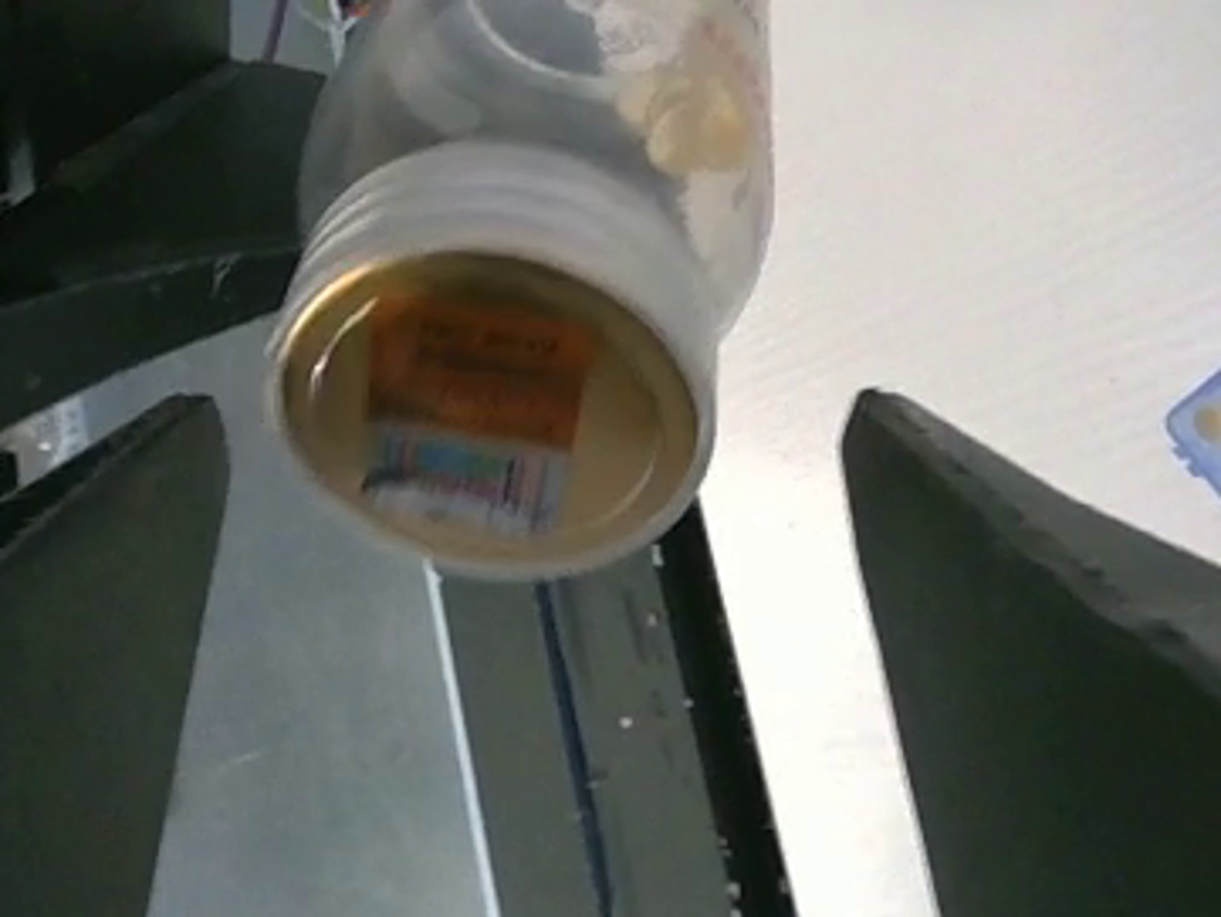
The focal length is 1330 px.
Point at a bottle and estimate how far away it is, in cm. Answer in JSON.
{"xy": [536, 184], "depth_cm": 11.1}
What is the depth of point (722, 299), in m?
0.13
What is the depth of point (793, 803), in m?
0.39
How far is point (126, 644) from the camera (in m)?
0.11
